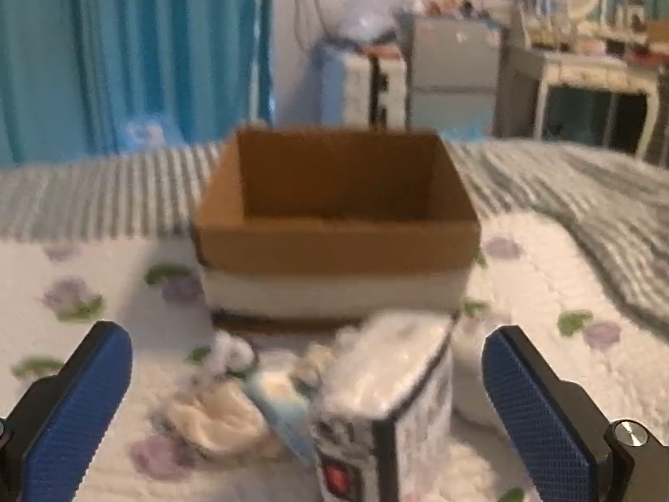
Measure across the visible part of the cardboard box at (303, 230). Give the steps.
True size ≈ 21.1 cm
Edges: (192, 230), (480, 230)
Size in pixels = 480 - 192 = 288 px
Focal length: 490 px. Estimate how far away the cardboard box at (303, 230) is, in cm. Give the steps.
Distance = focal length × true size / size in pixels = 490 × 21.1 / 288 = 35.9 cm
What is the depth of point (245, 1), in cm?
211.0
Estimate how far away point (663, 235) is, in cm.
45.5
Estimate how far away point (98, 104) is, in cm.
214.0
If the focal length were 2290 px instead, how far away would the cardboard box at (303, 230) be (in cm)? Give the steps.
Distance = focal length × true size / size in pixels = 2290 × 21.1 / 288 = 167.8 cm
